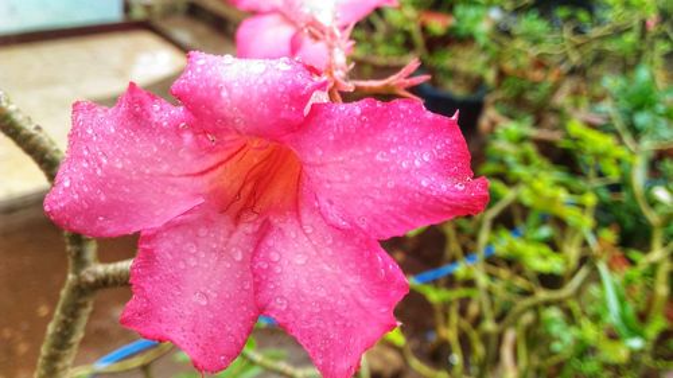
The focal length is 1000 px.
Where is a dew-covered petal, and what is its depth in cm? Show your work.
Pixel: (386, 166)
Opposite edges: (291, 141), (487, 191)
Apparent span = sqrt((487 - 291)^2 + (191 - 141)^2) = 202 px
Physical span ≈ 3.3 cm
Depth = focal length * physical span / apparent span = 1000 * 3.3 / 202 = 16.3 cm
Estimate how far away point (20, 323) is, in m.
0.505
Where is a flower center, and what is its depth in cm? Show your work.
Pixel: (259, 179)
Opposite edges: (222, 202), (296, 156)
Apparent span = sqrt((296 - 222)^2 + (202 - 156)^2) = 87 px
Physical span ≈ 1.6 cm
Depth = focal length * physical span / apparent span = 1000 * 1.6 / 87 = 18.4 cm
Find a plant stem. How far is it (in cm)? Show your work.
Pixel: (69, 312)
Opposite edges: (53, 377), (86, 238)
Apparent span = sqrt((86 - 53)^2 + (377 - 238)^2) = 143 px
Physical span ≈ 3.1 cm
Depth = focal length * physical span / apparent span = 1000 * 3.1 / 143 = 21.7 cm
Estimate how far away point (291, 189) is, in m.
0.186
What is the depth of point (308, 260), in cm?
17.3
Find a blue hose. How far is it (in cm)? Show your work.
Pixel: (271, 320)
Opposite edges: (93, 365), (521, 232)
Apparent span = sqrt((521 - 93)^2 + (365 - 232)^2) = 448 px
Physical span ≈ 16.1 cm
Depth = focal length * physical span / apparent span = 1000 * 16.1 / 448 = 35.9 cm
